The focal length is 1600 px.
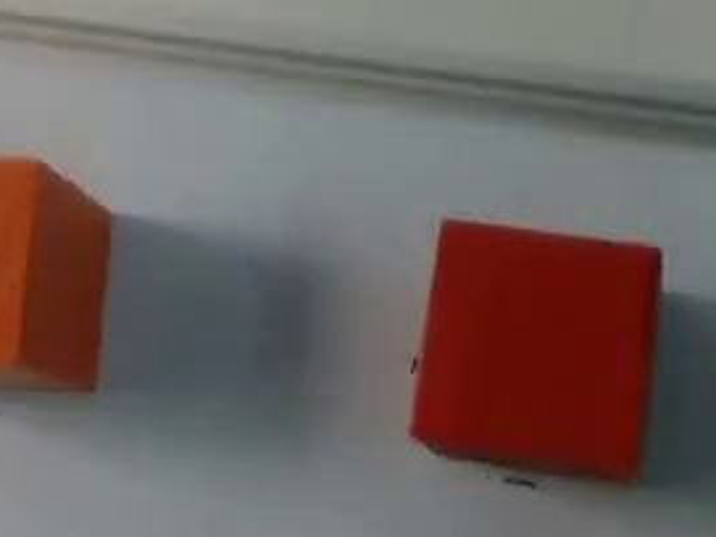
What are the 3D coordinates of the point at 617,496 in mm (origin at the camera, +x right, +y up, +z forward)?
(63, -55, 386)

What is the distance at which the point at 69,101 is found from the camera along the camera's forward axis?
1.440 ft

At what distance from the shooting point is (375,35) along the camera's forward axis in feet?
1.40

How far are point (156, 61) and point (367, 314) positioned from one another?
0.09m

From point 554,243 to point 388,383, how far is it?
7.4 cm

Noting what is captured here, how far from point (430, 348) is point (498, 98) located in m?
0.09

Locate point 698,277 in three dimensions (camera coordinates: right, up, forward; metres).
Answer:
(0.085, -0.002, 0.394)

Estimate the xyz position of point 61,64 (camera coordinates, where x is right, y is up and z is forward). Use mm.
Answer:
(-80, 55, 442)

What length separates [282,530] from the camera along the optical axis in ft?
1.31

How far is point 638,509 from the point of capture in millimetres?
384

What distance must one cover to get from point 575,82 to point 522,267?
83 millimetres

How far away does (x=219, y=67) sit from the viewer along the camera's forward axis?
1.420ft

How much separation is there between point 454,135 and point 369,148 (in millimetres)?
22

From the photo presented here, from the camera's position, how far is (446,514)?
15.44 inches

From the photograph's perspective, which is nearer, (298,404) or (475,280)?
(475,280)

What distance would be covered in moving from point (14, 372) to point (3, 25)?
11.6cm

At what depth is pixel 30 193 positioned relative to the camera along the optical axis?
37.2cm

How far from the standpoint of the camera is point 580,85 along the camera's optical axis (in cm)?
41.3

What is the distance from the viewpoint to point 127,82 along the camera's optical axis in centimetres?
43.7

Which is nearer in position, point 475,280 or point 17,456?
point 475,280
